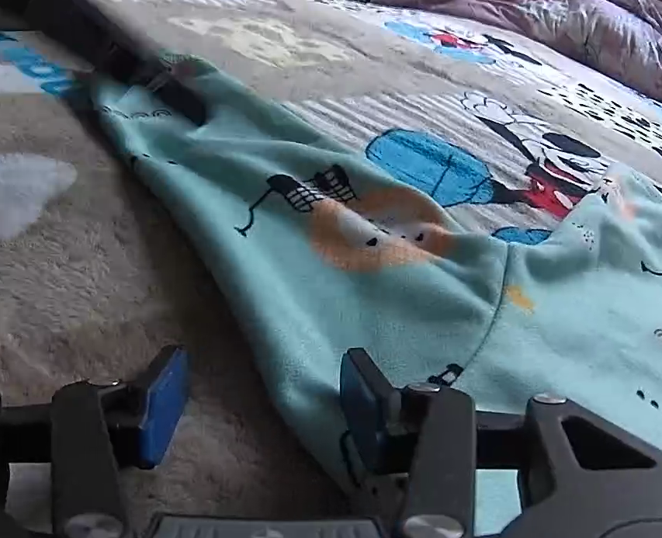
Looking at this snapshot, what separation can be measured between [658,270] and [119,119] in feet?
0.996

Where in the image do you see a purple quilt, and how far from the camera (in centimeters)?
(660, 12), 128.6 centimeters

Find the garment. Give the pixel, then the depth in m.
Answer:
(580, 321), 0.223 m

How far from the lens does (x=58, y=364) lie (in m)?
0.149

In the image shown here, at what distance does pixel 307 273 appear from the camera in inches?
7.73

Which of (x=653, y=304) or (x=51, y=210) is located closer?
(x=51, y=210)

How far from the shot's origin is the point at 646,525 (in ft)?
0.190

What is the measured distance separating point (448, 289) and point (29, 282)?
0.464 feet

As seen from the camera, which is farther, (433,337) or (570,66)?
(570,66)

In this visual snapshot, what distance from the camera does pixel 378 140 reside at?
1.163ft

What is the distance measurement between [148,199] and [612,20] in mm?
1379

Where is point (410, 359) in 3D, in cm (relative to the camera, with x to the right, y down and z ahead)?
(2.5, 2.8, 17.5)

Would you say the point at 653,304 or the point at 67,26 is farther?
the point at 653,304

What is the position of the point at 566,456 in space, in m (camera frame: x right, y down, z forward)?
(0.034, 0.027, 0.074)

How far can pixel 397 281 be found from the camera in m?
0.200

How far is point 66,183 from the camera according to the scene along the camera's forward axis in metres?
0.221

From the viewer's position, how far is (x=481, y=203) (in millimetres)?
319

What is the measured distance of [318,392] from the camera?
15.1 cm

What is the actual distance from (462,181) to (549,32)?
113.8cm
